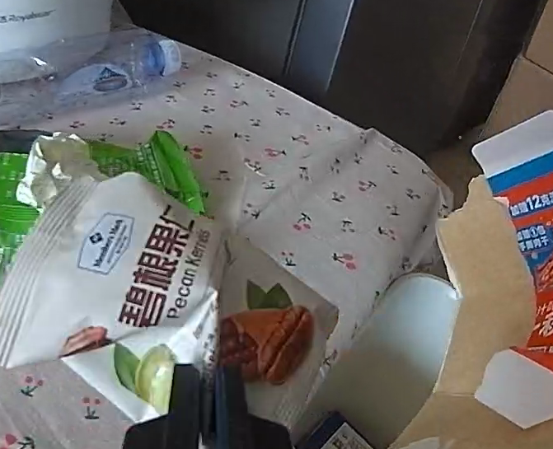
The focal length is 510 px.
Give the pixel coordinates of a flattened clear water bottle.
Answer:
(47,81)

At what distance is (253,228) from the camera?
12.70 inches

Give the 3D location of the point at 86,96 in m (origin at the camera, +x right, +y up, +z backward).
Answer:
(-0.158, 0.111, -0.400)

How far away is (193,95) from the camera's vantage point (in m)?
0.44

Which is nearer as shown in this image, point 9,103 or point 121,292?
point 121,292

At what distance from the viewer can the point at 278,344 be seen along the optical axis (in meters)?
0.14

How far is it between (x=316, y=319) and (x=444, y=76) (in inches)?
32.63

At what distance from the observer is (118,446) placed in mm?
204

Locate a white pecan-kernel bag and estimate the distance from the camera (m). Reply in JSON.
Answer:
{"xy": [105, 278], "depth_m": 0.124}

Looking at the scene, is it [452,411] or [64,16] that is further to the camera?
[64,16]

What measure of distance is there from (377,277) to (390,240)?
0.04 meters

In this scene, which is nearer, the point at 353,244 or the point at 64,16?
the point at 353,244

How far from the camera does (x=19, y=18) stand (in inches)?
13.47

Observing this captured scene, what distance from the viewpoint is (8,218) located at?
0.911 ft

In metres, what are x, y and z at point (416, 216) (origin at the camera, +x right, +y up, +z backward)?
(0.109, 0.007, -0.383)

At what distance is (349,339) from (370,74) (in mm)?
462

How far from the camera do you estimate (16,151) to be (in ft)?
1.02

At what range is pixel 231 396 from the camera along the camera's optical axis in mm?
105

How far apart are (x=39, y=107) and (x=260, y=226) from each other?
0.21 m

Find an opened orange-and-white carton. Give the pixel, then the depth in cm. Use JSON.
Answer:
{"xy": [533, 295], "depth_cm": 21.7}
